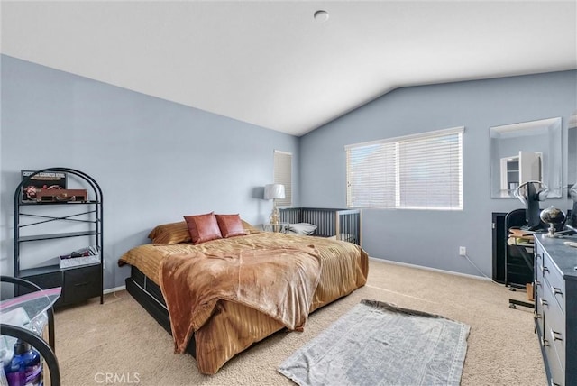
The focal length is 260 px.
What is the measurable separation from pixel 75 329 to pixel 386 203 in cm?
416

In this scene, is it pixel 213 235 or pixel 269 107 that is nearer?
pixel 213 235

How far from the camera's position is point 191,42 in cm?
254

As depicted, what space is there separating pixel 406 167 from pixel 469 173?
85 cm

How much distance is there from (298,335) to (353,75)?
124 inches

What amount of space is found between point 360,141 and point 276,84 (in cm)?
187

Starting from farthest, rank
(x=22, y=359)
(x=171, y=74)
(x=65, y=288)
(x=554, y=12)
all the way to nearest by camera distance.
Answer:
1. (x=171, y=74)
2. (x=65, y=288)
3. (x=554, y=12)
4. (x=22, y=359)

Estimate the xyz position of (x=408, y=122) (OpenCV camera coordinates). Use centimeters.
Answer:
(186, -110, 400)

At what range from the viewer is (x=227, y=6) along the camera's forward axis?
2.18 meters

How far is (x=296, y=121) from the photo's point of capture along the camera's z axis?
4727 millimetres

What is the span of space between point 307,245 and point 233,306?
4.19 feet

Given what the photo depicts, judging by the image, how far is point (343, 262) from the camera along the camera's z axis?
2797mm

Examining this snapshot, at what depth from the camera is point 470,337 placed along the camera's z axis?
2.03 meters

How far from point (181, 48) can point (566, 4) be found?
3232mm

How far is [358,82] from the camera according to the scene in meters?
3.69

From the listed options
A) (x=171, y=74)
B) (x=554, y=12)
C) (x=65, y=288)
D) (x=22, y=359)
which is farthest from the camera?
(x=171, y=74)

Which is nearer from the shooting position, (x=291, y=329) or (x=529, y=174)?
(x=291, y=329)

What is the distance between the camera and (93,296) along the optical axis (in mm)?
2645

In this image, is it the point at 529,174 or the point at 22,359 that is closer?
the point at 22,359

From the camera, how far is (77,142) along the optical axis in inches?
111

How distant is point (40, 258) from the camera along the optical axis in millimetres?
2623

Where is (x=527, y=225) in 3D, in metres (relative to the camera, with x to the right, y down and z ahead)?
(2.42, 0.32, 2.61)

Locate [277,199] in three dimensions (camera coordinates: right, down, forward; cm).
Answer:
(-22, 13, 501)
